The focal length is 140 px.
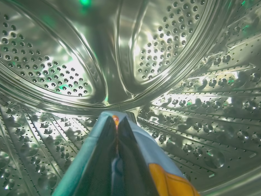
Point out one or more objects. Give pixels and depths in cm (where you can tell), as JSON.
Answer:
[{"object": "steel drum", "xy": [26, 58], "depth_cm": 26.7}, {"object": "light-blue garment", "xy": [79, 164]}]

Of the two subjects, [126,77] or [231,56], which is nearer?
[231,56]

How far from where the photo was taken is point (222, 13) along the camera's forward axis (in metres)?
0.27

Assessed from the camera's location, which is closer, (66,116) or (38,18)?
(38,18)

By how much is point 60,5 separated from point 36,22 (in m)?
0.06

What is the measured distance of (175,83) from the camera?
343 millimetres

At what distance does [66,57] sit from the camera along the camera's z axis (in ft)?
0.92

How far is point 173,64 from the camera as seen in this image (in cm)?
33.6

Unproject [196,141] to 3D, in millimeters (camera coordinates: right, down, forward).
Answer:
(110, 74, 239)

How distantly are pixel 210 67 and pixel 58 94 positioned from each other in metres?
0.35

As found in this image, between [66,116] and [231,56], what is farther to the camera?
[66,116]

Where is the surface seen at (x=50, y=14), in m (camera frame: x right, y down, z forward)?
(-0.140, -0.146, 0.217)

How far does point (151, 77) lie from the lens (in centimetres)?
35.1

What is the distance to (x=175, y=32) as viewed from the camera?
29.5 centimetres

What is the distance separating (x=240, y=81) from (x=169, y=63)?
148 mm

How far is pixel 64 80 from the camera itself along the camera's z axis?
12.51 inches

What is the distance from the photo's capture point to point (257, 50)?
0.21 metres
